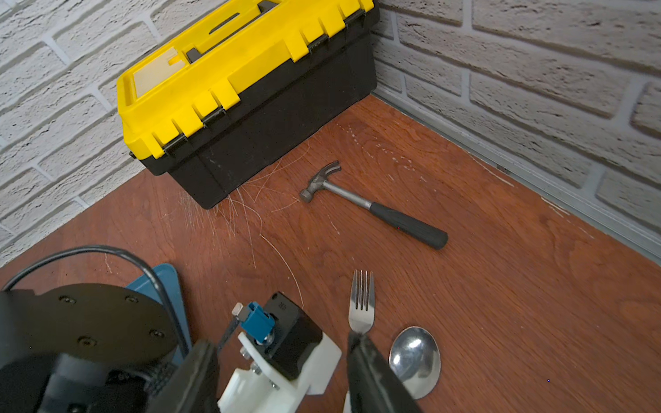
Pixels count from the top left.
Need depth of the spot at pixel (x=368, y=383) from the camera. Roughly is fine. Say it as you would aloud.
eight centimetres
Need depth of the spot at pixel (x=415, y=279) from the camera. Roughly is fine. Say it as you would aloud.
thirty-one centimetres
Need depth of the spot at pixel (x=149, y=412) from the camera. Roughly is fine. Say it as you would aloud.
six centimetres
